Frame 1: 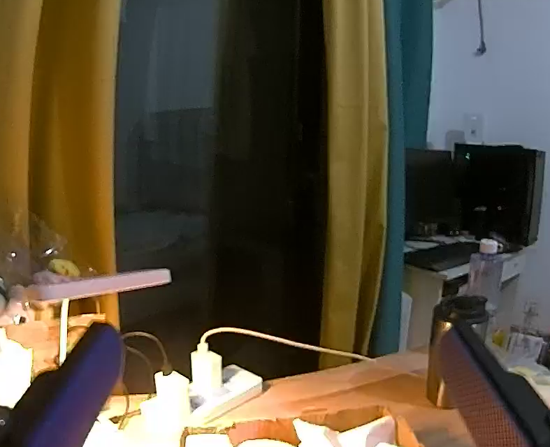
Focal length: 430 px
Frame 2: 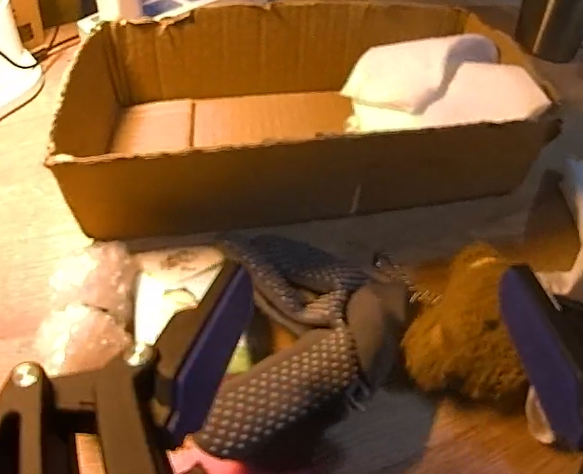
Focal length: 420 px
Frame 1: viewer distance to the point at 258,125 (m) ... 1.27
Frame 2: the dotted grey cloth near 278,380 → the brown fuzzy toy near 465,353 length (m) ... 0.07
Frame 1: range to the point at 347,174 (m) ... 1.13
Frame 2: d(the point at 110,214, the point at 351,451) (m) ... 0.15
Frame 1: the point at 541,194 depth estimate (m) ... 1.76
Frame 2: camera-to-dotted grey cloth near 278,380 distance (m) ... 0.14
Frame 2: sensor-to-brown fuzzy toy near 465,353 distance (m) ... 0.15
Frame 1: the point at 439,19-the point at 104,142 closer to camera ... point at 104,142
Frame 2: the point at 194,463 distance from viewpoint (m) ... 0.13
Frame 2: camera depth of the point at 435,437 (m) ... 0.16
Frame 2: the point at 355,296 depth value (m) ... 0.18
